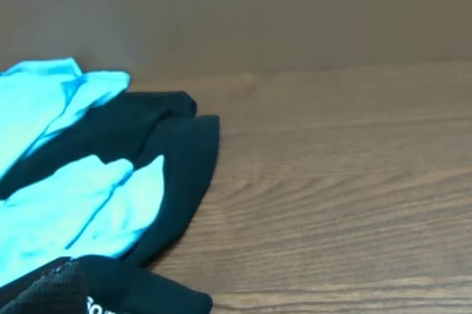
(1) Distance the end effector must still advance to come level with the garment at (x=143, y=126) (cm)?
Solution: 35.7cm
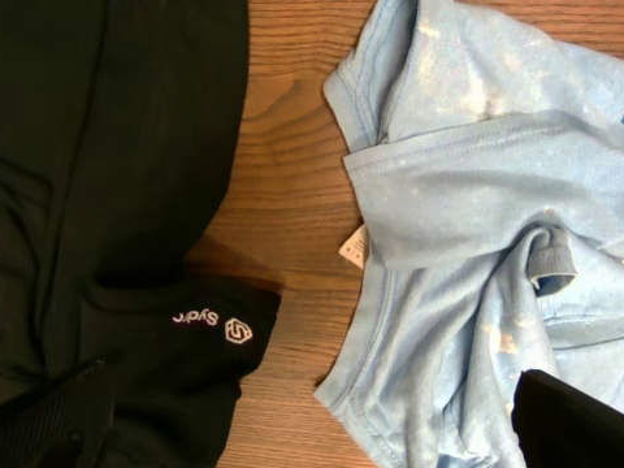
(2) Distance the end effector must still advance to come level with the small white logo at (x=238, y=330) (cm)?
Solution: 15.2cm
